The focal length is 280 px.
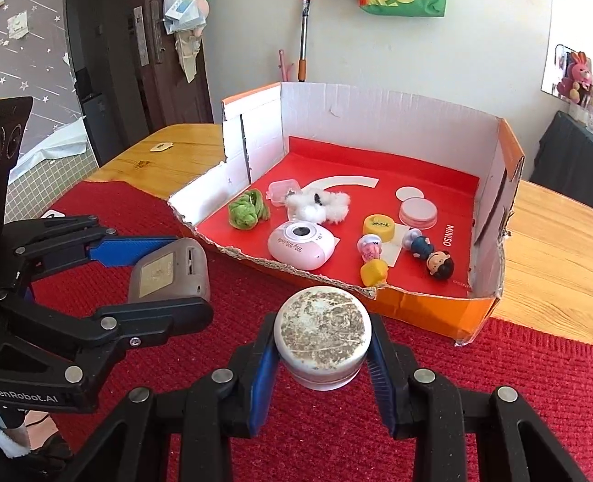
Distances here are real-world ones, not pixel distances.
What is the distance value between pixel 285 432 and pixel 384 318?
0.344ft

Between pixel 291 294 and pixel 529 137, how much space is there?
1293 mm

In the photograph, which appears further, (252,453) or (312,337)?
(252,453)

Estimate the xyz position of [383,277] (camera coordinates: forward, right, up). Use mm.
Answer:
(192, 61, -26)

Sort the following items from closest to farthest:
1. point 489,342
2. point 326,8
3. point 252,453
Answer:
1. point 252,453
2. point 489,342
3. point 326,8

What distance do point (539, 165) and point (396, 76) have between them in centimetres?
74.7

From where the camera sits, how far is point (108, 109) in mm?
1971

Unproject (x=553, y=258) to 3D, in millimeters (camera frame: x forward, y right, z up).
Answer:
(215, 281, -17)

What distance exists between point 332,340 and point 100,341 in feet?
0.283

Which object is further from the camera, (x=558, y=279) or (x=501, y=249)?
(x=558, y=279)

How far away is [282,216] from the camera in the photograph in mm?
286

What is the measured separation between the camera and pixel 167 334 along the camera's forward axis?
0.342ft

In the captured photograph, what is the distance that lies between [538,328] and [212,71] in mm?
1800

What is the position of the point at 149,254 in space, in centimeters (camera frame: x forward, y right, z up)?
(14.7, -8.4, -0.7)

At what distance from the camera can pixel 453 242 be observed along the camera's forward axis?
0.779 ft

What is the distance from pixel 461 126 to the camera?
25.1 centimetres

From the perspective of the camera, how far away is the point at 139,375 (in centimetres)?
16.8

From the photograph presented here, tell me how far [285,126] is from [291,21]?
1.101m

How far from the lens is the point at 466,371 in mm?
149

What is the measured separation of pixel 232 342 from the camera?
0.188 m

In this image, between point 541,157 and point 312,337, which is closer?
point 312,337

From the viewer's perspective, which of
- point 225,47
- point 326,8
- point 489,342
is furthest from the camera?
point 225,47

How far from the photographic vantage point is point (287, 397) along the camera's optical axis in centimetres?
15.5
